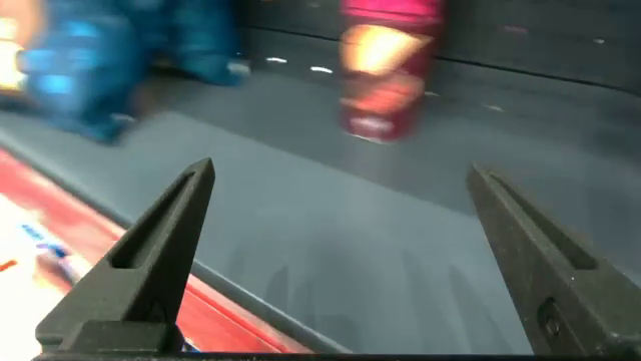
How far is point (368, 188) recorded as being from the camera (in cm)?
25.0

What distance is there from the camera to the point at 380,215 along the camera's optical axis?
230 millimetres

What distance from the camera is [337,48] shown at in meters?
0.385

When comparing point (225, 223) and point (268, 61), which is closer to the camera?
point (225, 223)

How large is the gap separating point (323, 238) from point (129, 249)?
0.485 ft

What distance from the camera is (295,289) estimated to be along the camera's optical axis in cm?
19.2

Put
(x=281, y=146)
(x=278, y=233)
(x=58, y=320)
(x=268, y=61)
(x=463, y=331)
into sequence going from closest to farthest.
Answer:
(x=58, y=320) < (x=463, y=331) < (x=278, y=233) < (x=281, y=146) < (x=268, y=61)

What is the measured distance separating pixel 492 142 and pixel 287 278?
0.713ft

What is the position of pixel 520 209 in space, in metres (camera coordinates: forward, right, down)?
(0.096, 0.059, 0.008)

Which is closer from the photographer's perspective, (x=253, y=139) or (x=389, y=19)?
(x=389, y=19)

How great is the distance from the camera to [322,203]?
243 mm

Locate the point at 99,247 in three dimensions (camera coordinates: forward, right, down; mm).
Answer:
(241, -164, 49)

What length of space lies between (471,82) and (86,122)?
1.233ft

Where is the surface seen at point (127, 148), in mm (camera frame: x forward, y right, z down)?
(301, -178, -30)

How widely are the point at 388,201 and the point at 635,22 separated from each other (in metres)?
0.253

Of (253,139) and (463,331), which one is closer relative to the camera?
(463,331)

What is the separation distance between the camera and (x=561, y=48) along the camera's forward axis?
0.297 meters

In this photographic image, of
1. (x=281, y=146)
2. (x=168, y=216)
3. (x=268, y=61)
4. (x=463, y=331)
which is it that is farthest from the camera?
(x=268, y=61)

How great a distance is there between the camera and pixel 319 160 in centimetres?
28.1

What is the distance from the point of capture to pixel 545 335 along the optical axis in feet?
0.263

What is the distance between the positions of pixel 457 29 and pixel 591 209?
0.656 ft

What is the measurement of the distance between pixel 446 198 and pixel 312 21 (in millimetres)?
260

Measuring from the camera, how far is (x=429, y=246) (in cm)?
20.9
